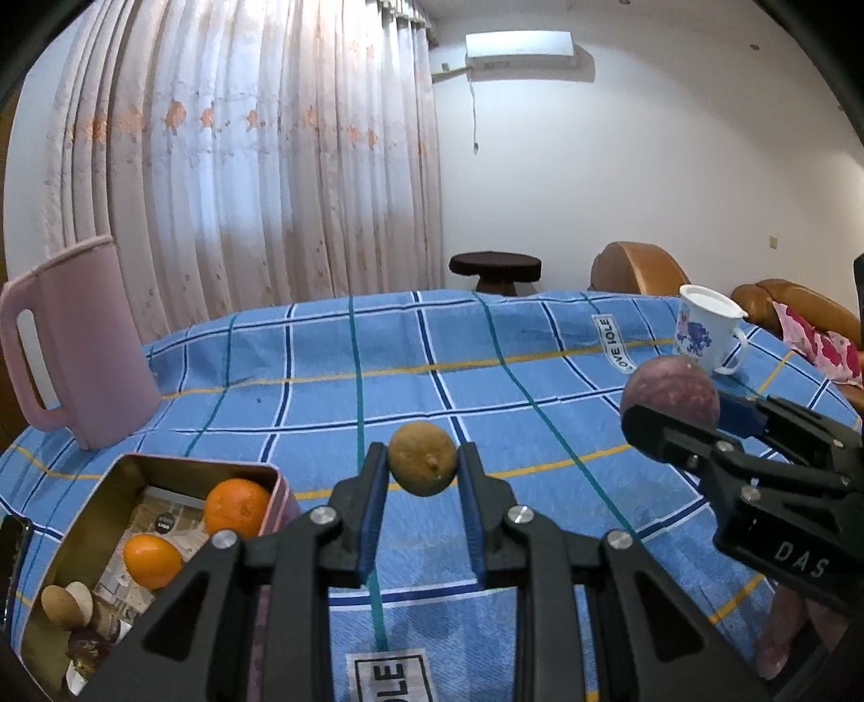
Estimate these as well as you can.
Operator: In the camera's frame, what displacement brings the small yellow-brown fruit at (423, 459) to where the open pink tin at (162, 467) is? Give left/right, up/down and forward/back.
1) left: 18 centimetres, down: 4 centimetres and forward: 6 centimetres 2) right: 18 centimetres, down: 4 centimetres and forward: 6 centimetres 3) right: 18 centimetres, up: 4 centimetres and forward: 6 centimetres 4) left: 18 centimetres, up: 4 centimetres and forward: 6 centimetres
Robot: 1
Operator: Which way across the photo must the white mug be dragged so that it reaches the small yellow-brown fruit at (423, 459)? Choose right or left.
1) left 2) right
Robot: 1
Operator: In the image, to move the open pink tin at (162, 467) to the white mug, is the direction down or up?
1) down 2) up
Robot: 2
Operator: Is the small yellow-brown fruit at (423, 459) farther from the camera or closer to it than the white mug?
1) farther 2) closer
Robot: 2
Operator: Is the small yellow-brown fruit at (423, 459) less than 4 centimetres wide?
1) Yes 2) No
Robot: 1
